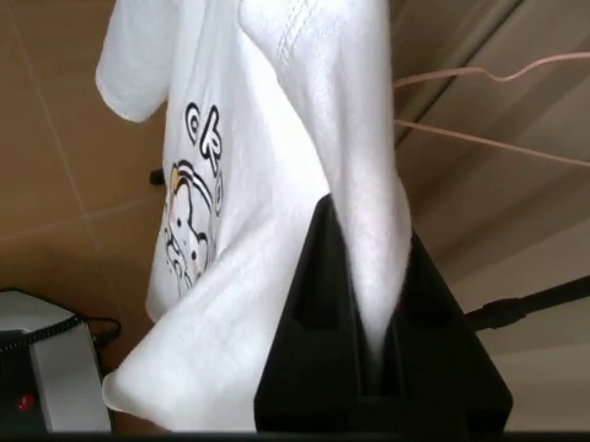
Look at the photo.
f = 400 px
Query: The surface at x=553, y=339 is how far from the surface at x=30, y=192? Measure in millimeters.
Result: About 1431 millimeters
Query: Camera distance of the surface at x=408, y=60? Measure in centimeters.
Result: About 92.3 centimeters
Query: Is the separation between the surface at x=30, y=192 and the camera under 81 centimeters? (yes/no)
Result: No
